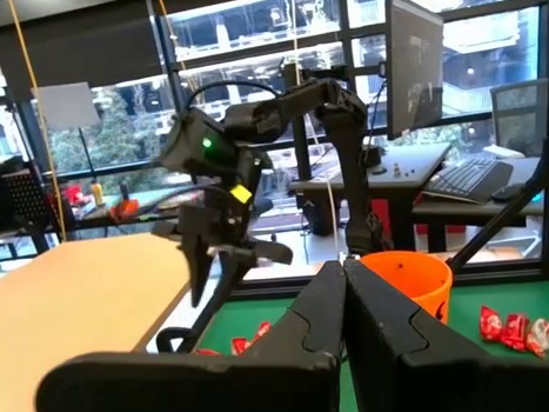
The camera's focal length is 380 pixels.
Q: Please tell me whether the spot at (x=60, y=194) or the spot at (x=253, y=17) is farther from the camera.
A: the spot at (x=253, y=17)
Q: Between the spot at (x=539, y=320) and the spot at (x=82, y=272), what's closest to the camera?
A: the spot at (x=539, y=320)
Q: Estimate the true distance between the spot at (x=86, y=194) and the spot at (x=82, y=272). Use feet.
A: 6.2 ft
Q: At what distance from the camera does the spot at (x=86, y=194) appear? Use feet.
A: 9.5 ft
